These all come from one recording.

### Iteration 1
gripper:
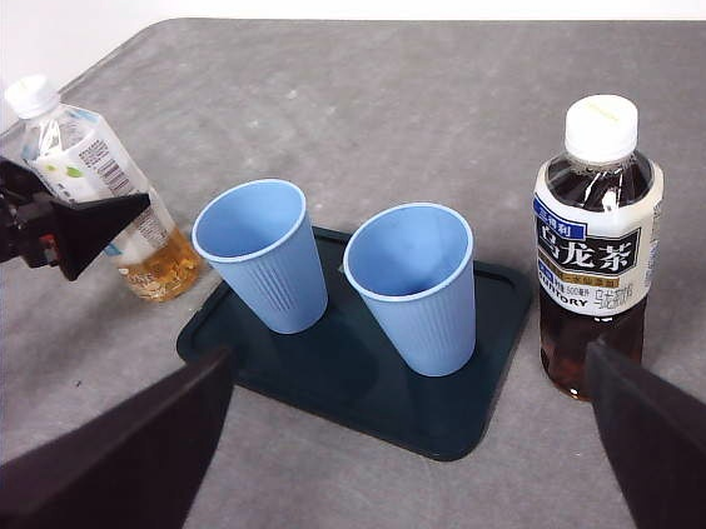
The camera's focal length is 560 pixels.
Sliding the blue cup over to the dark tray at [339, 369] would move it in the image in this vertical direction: down.
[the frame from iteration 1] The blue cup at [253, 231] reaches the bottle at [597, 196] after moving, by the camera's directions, 20.9 cm to the right, 1.8 cm up and 18.5 cm back.

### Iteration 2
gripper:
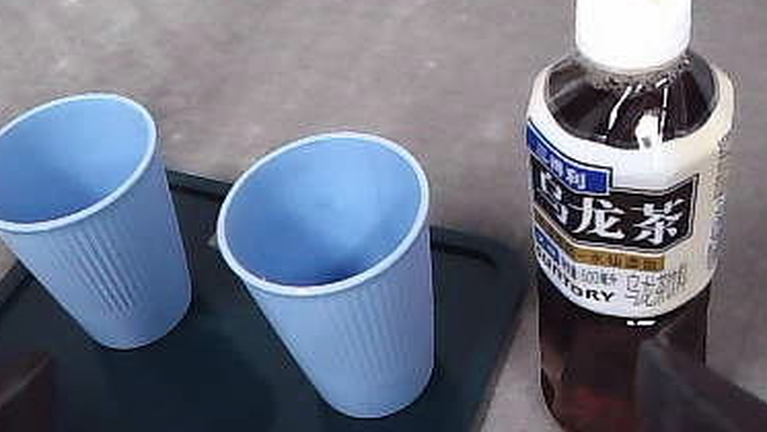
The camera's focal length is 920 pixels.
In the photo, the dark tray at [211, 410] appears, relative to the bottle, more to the left.
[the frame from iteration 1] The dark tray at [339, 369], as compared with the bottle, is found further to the left in the image.
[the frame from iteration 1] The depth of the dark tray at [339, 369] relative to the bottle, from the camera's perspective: farther.
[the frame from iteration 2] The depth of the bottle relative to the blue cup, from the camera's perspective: closer.
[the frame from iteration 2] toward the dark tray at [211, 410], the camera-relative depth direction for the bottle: farther
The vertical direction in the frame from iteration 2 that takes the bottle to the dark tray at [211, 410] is down.
